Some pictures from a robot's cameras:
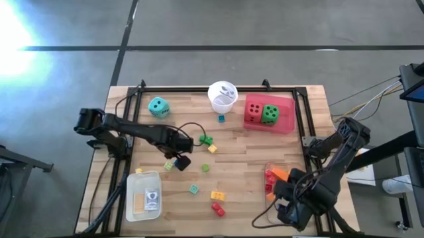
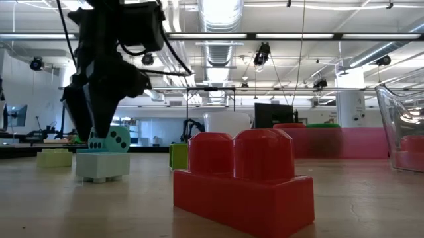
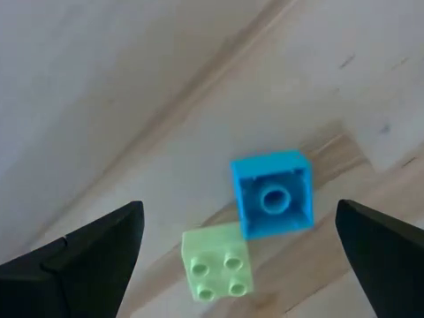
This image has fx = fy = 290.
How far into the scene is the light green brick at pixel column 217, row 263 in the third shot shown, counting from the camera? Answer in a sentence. Its depth is about 14 cm.
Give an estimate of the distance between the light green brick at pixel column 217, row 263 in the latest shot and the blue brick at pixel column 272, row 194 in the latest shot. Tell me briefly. Just about 4 cm.
